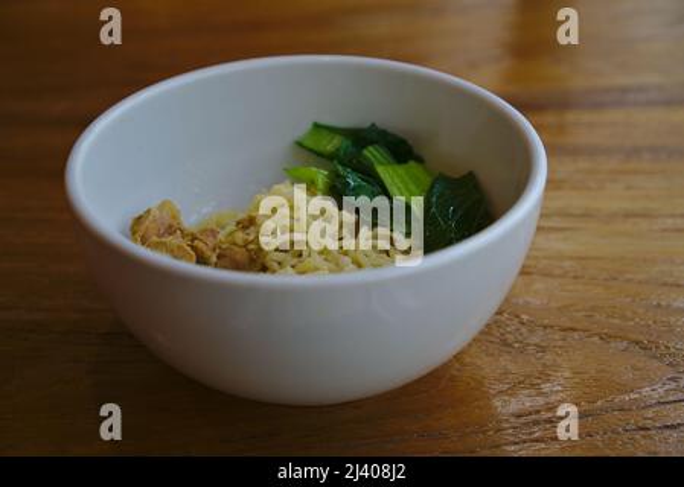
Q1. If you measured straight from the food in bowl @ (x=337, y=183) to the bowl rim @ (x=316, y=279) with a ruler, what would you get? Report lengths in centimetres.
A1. Approximately 13.6 centimetres.

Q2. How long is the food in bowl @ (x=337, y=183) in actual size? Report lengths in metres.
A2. I'd say 0.134 metres.

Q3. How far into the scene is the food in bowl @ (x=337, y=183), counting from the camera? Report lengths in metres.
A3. About 0.479 metres.

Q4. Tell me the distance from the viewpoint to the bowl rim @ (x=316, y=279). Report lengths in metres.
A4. The depth is 0.348 metres.

